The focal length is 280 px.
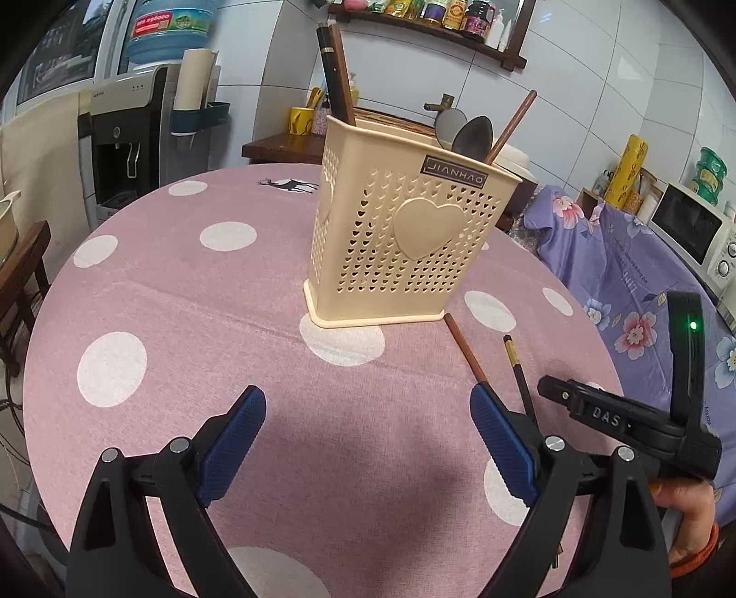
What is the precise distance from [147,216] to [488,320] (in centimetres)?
46.2

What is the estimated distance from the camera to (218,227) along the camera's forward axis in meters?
0.303

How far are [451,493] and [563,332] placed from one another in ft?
0.970

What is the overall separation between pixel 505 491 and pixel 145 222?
0.481 meters

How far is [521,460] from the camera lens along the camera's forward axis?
6.5cm

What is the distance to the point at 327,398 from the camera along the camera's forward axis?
18.3cm

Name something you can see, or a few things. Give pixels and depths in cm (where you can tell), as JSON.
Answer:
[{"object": "dark spoon", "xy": [472, 136], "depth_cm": 19.0}, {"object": "purple floral cloth", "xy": [611, 284]}, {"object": "microwave", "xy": [694, 230]}, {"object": "pink dotted tablecloth", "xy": [184, 322], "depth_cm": 19.4}, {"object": "cream utensil holder", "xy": [404, 230], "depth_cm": 18.3}, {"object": "water dispenser", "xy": [124, 128]}]

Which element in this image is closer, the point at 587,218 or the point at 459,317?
the point at 459,317

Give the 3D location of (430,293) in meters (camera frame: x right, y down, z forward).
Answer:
(0.054, -0.014, 0.243)

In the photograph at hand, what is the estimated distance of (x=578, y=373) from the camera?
0.886 ft

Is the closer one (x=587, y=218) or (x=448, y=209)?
(x=448, y=209)

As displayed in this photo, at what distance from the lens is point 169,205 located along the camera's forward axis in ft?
1.043

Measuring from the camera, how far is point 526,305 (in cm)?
34.7

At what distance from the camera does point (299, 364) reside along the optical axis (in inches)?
7.78

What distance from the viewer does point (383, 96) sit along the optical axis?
34.39 inches

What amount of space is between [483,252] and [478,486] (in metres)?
0.369

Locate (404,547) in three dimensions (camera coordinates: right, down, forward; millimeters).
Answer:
(21, 136, 117)

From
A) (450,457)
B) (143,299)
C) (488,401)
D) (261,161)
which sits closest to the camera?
(488,401)
